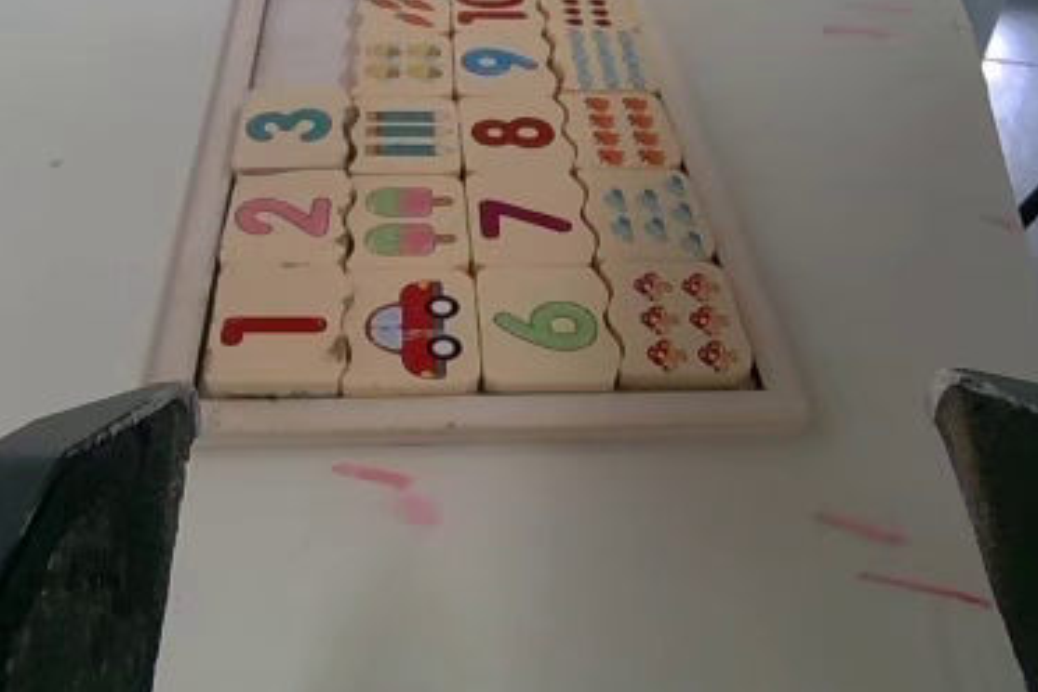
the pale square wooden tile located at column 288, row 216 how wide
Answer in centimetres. About 2.7 cm
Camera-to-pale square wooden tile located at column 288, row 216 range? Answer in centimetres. About 25.4 cm
